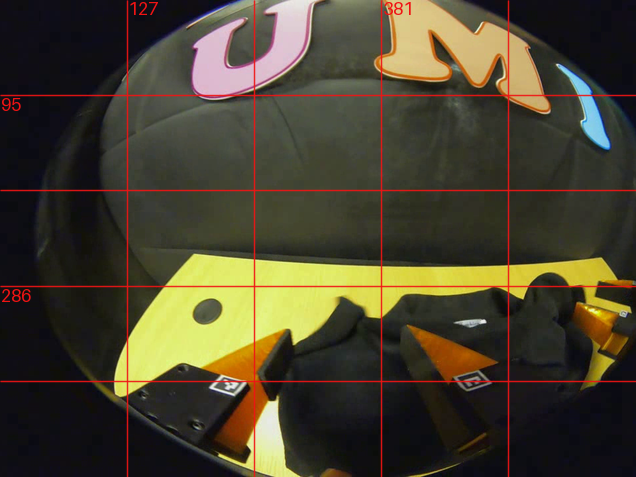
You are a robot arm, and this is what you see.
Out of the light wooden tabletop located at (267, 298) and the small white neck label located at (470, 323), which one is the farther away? The light wooden tabletop
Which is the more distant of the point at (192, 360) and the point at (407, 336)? The point at (192, 360)
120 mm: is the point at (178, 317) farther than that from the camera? Yes
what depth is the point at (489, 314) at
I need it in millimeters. 187 mm
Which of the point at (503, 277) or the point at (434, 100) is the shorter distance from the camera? The point at (434, 100)
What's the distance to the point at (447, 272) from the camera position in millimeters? 294 mm
